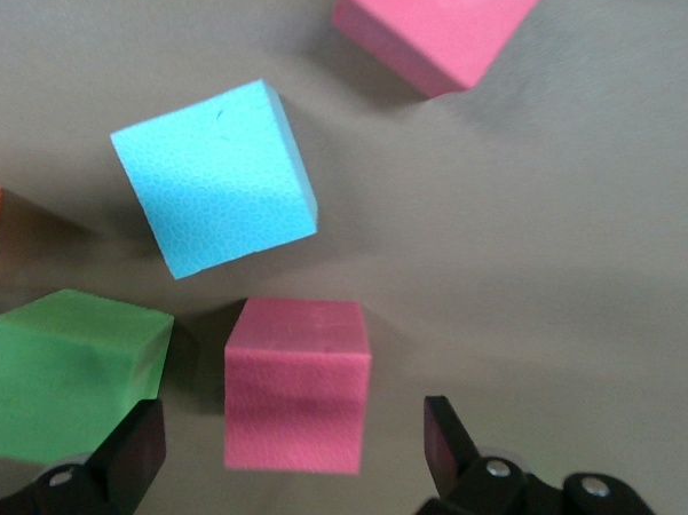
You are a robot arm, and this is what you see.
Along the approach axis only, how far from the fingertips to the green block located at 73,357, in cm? 2.1cm.
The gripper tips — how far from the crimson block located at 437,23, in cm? 14.5cm.
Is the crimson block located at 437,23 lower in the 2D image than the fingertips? No.
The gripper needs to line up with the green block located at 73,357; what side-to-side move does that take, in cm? 9.3cm to the left.
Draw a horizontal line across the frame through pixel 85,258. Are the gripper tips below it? Yes.
